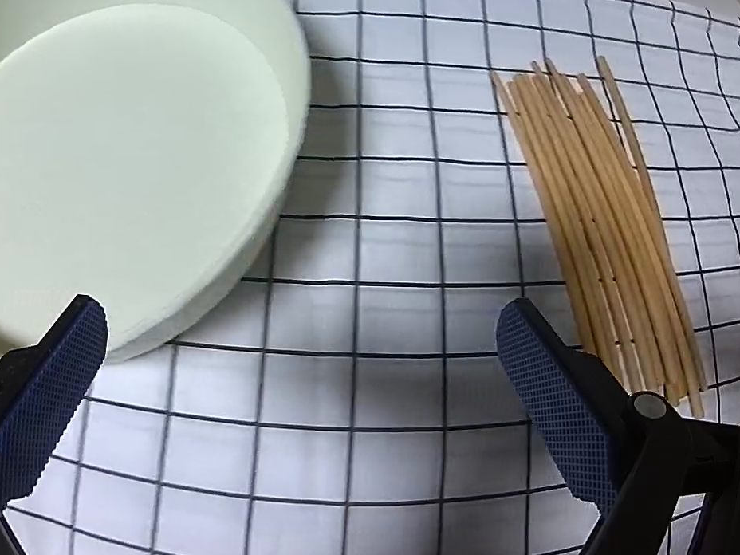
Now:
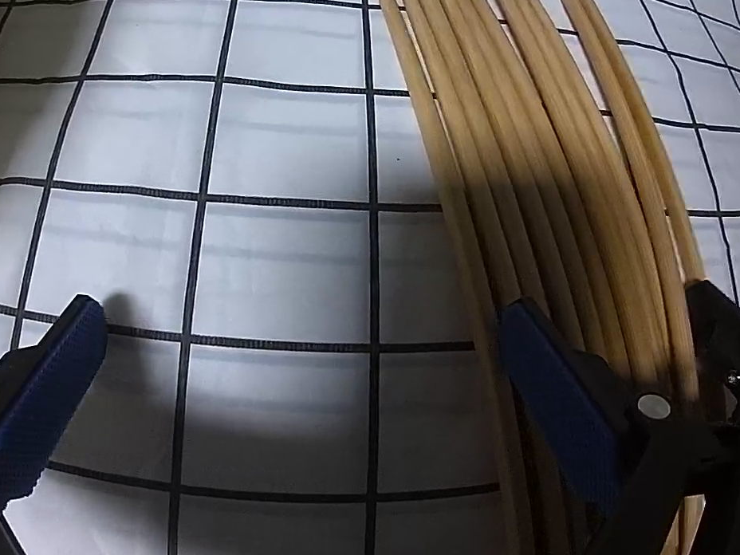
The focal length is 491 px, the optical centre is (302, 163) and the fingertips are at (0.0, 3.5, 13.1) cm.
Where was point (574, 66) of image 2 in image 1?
[608, 142]
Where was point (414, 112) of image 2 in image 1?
[531, 180]
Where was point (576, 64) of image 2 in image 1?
[608, 140]
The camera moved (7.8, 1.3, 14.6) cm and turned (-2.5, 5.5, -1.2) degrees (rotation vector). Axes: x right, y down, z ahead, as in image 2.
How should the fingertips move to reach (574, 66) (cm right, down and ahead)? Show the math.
Match in image 1: (608, 142)
Lens distortion: too large to triangulate
Depth by eye ≈ 15.9 cm
Right of the camera ≈ 10.0 cm
Down from the camera ≈ -3.6 cm
From the fingertips = (right, down, depth) − fingertips = (10.0, -3.6, 15.9) − (0.0, 3.5, 13.1) = (10.0, -7.1, 2.8) cm
Between the fingers? no
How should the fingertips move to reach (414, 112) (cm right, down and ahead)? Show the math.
Match in image 1: (531, 180)
Lens distortion: too large to triangulate
Depth by eye ≈ 14.9 cm
Right of the camera = (x − centre x) × depth / focal length = (414 − 302) × 14.9 / 491 = 3.4 cm
Down from the camera = (y − centre y) × depth / focal length = (112 − 163) × 14.9 / 491 = -1.5 cm
From the fingertips = (right, down, depth) − fingertips = (3.4, -1.5, 14.9) − (0.0, 3.5, 13.1) = (3.4, -5.0, 1.8) cm
Between the fingers? no
